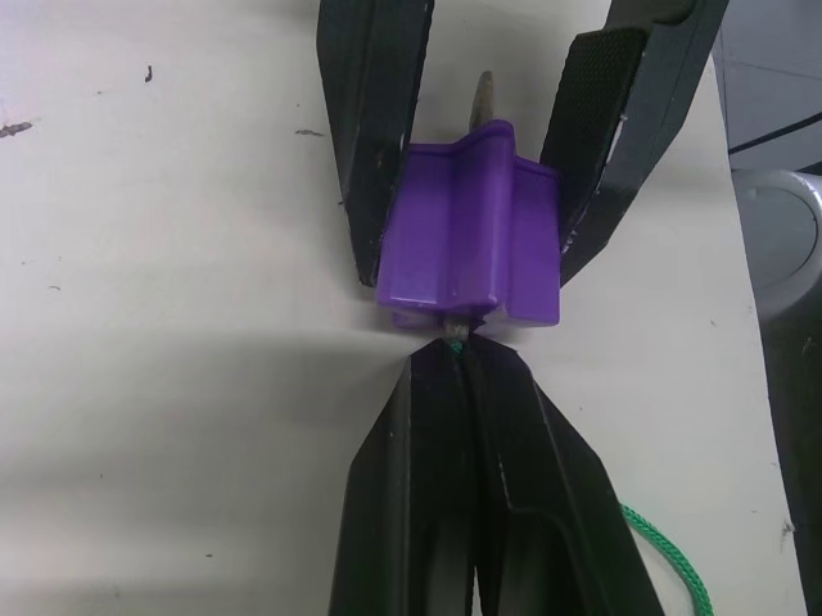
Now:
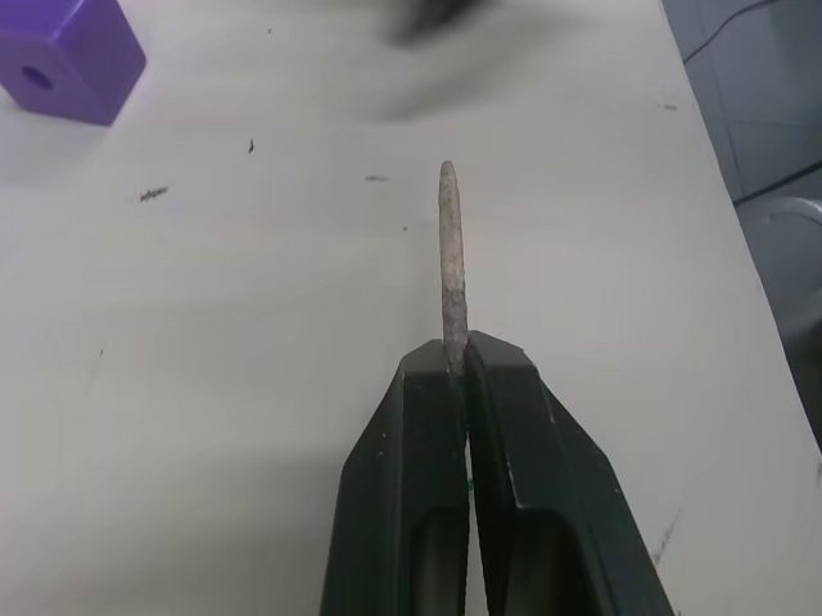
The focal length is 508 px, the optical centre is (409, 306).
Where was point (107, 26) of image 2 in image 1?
out of view
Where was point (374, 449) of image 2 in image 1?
on the gripper
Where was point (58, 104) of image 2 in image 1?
out of view
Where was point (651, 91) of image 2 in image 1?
hidden
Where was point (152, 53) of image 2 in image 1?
out of view
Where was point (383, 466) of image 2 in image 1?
on the gripper
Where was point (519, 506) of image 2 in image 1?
on the gripper
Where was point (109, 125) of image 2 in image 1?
out of view
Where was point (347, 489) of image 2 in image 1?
on the gripper
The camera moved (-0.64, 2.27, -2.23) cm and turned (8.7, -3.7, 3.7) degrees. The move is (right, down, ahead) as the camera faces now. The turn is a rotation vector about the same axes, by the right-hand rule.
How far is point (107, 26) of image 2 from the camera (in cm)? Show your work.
Same point in image 1: out of view, so can't triangulate
Depth ~ 14.5 cm
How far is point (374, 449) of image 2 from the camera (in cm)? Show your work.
Same point in image 1: it moves with the camera, so can't triangulate
Depth ~ 6.8 cm
